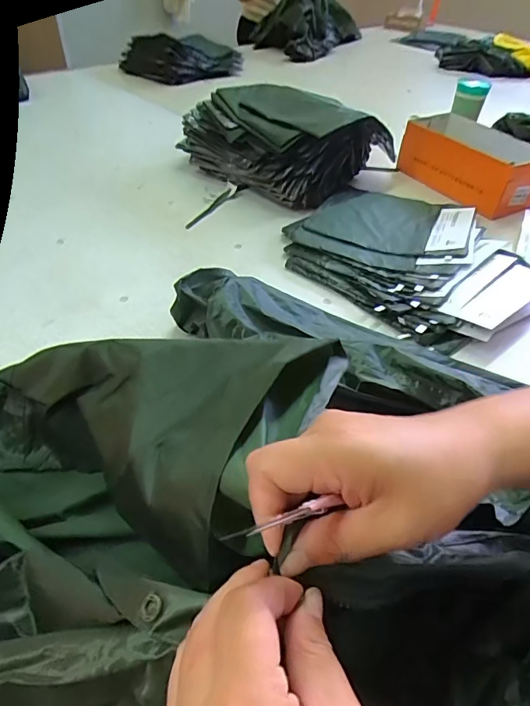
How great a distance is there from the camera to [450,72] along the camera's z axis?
7.221ft

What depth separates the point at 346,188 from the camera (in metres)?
1.022

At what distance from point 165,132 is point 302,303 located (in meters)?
0.885

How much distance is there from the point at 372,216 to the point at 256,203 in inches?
9.67

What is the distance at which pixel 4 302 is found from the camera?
69.0 centimetres

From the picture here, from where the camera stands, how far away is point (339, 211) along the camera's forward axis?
879 mm

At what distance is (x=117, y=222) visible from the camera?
842 millimetres

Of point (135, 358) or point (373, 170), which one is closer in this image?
point (135, 358)

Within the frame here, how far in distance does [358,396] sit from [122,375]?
0.957 feet

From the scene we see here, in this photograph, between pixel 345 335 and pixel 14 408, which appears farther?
pixel 345 335

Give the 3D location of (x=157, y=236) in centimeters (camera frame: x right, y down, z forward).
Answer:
(-20.0, -21.7, 82.5)

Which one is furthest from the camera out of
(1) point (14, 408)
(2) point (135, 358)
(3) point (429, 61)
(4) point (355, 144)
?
(3) point (429, 61)

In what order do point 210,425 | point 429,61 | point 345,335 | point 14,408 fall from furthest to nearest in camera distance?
point 429,61, point 345,335, point 14,408, point 210,425

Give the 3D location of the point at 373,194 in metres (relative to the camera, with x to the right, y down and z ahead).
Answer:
(0.243, -0.355, 0.988)

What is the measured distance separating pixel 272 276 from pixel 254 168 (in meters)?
0.265

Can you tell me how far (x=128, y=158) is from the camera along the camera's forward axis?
1398mm

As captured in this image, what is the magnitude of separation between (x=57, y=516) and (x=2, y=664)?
20.7 centimetres

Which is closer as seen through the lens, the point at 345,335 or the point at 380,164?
the point at 345,335

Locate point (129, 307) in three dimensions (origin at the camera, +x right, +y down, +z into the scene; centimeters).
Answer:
(-21.4, -7.2, 70.0)

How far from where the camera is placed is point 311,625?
18.3cm

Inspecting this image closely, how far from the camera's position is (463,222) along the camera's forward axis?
0.914 metres

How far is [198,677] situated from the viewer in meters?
0.155

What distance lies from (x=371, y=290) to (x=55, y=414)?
50.0 centimetres
